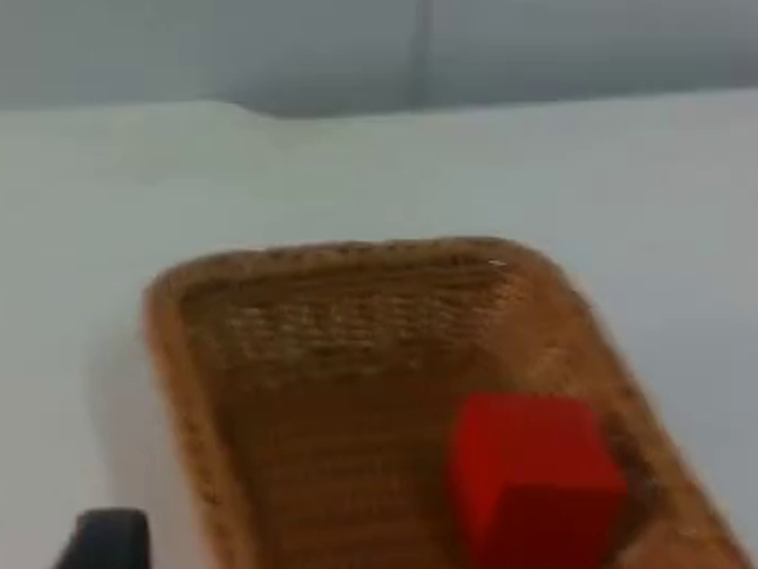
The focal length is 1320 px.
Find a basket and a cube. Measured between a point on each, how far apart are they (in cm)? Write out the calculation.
Basket: at (319, 367), depth ~ 60.7 cm
Cube: at (539, 490), depth ~ 49.0 cm
Offset in the image plane ~ 7.6 cm
Depth offset = 60.7 - 49.0 = 11.7 cm
Distance = sqrt(offset in the image plane**2 + depth offset**2) = sqrt(7.6**2 + 11.7**2) = 14.0 cm
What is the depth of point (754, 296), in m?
0.684
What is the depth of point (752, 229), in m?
0.731
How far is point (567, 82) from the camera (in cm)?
86.1
